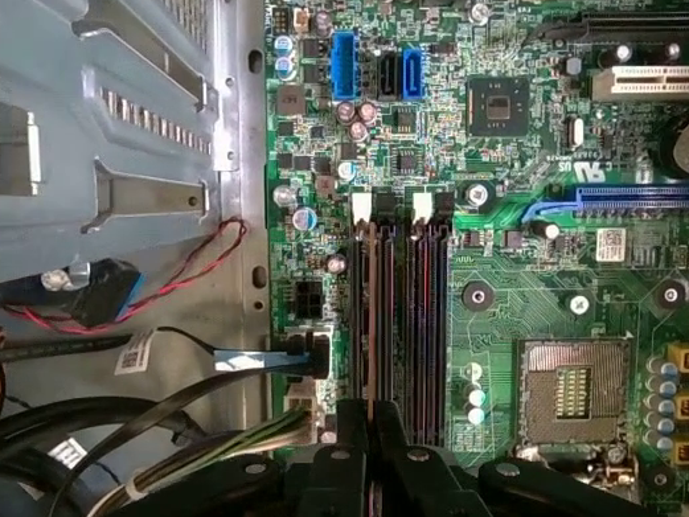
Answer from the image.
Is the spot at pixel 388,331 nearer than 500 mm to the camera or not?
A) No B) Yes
B)
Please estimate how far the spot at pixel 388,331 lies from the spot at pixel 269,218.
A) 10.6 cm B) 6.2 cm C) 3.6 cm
B)
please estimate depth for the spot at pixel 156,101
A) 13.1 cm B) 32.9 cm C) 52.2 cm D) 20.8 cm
A)
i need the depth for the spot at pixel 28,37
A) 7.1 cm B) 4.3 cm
A)
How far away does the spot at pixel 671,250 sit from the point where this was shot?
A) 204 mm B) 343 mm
A)
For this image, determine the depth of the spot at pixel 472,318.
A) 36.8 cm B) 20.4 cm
B)
